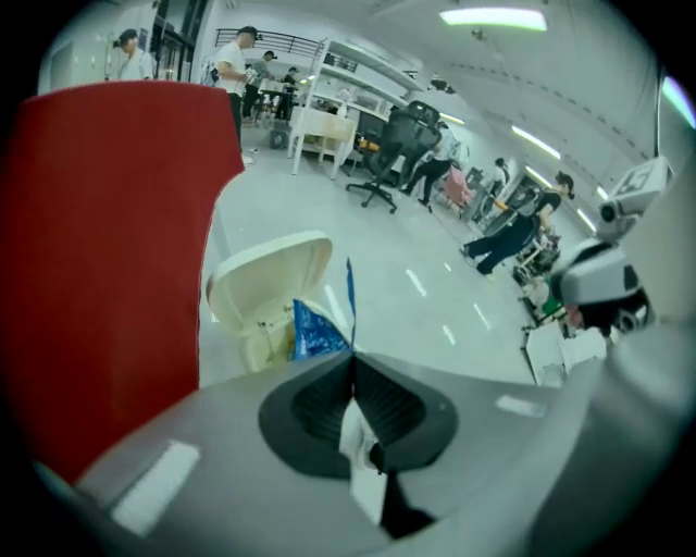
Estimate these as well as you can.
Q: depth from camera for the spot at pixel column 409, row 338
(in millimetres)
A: 864 mm
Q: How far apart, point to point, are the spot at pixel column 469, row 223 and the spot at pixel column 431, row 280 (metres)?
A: 3.010 m
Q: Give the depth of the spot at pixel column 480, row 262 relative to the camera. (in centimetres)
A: 178.8 cm
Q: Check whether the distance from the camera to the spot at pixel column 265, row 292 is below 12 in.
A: yes
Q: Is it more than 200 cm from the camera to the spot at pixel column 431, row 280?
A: no
